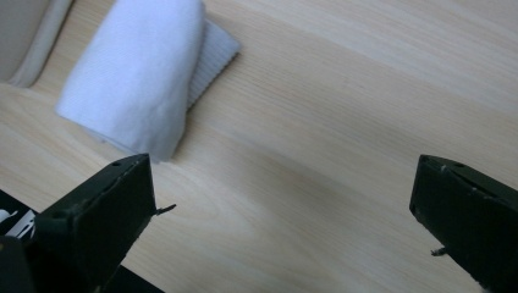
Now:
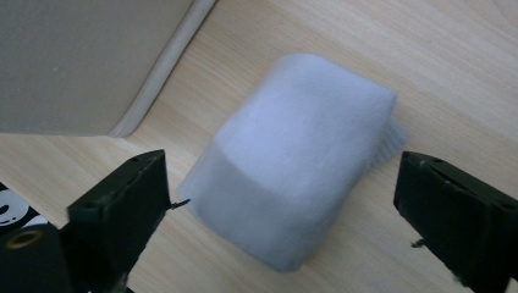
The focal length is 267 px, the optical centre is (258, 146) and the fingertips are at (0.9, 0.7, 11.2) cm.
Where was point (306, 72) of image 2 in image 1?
out of view
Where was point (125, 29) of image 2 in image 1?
out of view
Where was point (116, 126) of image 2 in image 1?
[14, 75]
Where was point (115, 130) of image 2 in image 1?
[14, 78]
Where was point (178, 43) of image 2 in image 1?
[62, 1]
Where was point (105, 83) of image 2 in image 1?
out of view
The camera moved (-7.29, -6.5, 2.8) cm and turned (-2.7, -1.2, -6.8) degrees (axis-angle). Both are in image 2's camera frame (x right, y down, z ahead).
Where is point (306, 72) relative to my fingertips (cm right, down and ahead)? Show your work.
Same point in image 1: out of view, so can't triangulate
Estimated depth ≈ 11.9 cm
Right of the camera = (x - centre x) × depth / focal length = (306 - 258) × 11.9 / 267 = 2.1 cm
Down from the camera = (y - centre y) × depth / focal length = (72 - 146) × 11.9 / 267 = -3.3 cm
From the fingertips = (right, down, depth) - fingertips = (2.1, -3.3, 11.9) - (0.9, 0.7, 11.2) = (1.2, -4.0, 0.7) cm
Would closing now pinch that exact spot? no
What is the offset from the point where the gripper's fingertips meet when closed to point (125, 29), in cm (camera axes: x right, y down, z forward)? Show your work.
Same point in image 1: out of view, so can't triangulate
Estimated depth ≈ 11.8 cm
Right of the camera = (x - centre x) × depth / focal length = (125 - 258) × 11.8 / 267 = -5.9 cm
Down from the camera = (y - centre y) × depth / focal length = (29 - 146) × 11.8 / 267 = -5.2 cm
From the fingertips = (right, down, depth) - fingertips = (-5.9, -5.2, 11.8) - (0.9, 0.7, 11.2) = (-6.8, -5.9, 0.6) cm
Would closing now pinch that exact spot? no
